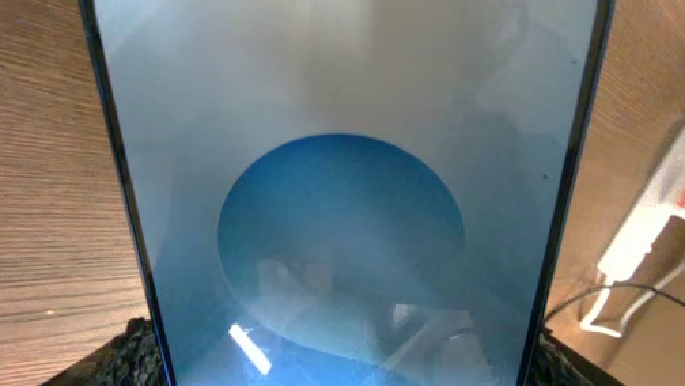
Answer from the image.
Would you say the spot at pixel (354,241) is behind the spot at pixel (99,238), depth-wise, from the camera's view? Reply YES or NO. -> NO
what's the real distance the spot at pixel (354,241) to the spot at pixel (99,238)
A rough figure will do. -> 0.14 metres
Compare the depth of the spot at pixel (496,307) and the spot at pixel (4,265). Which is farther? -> the spot at pixel (4,265)
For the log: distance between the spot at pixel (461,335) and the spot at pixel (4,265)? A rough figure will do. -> 0.17 metres
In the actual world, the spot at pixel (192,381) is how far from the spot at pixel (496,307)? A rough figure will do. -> 0.06 metres
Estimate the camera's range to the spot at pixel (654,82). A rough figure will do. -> 0.40 metres
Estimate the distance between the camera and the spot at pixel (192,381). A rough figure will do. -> 0.09 metres
